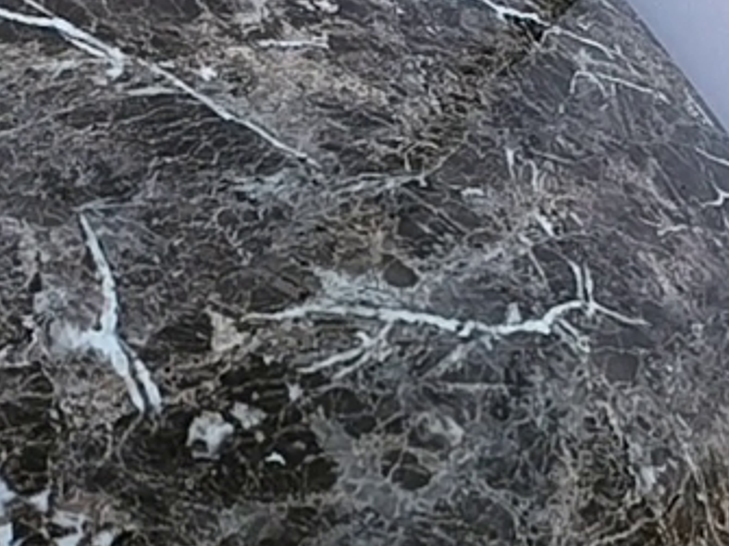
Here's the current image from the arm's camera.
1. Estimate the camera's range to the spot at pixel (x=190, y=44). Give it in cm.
It's roughly 31.1cm from the lens.
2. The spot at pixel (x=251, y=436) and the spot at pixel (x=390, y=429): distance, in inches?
2.1in or so.
